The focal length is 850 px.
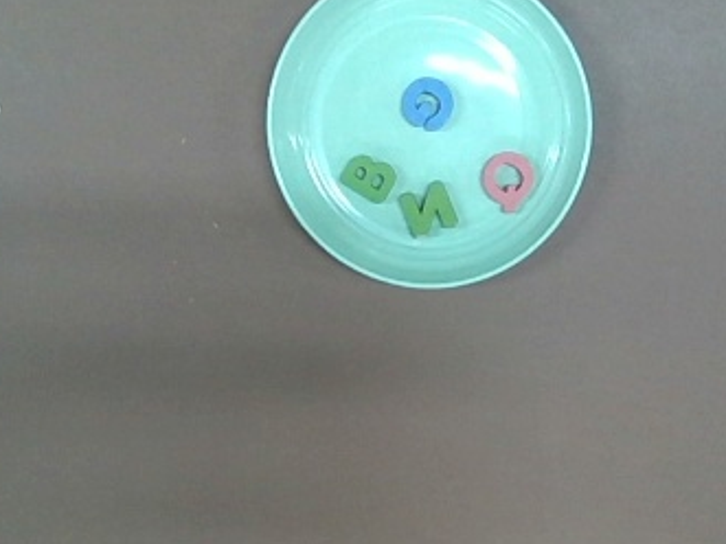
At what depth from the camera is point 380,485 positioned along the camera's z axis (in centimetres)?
59.3

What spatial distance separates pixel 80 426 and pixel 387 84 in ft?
1.04

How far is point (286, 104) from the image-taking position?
536mm

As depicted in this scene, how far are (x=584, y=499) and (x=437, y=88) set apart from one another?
29.8cm

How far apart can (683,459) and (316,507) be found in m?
0.26

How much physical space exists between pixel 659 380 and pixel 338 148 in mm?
264

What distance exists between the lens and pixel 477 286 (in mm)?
559

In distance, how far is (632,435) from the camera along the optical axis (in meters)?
0.57

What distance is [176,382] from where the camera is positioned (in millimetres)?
595

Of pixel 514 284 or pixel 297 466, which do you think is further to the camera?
pixel 297 466

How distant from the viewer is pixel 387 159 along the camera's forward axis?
1.798 ft

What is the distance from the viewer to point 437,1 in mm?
524

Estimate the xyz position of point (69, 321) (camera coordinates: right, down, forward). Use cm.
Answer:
(-19.5, 3.4, 59.5)

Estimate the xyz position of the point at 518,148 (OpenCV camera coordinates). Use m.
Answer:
(0.100, -0.079, 0.536)

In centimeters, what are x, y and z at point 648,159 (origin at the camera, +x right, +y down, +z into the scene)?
(18.3, -7.3, 53.1)

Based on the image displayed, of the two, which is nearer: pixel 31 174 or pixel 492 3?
pixel 492 3

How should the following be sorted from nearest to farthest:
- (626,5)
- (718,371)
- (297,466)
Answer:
(626,5), (718,371), (297,466)

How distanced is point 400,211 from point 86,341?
9.10 inches

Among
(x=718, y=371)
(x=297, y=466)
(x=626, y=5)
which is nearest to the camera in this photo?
(x=626, y=5)

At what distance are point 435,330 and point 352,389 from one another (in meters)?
0.07

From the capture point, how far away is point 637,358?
55.5cm

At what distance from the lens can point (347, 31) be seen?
1.750 ft

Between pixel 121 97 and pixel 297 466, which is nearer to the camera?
pixel 121 97
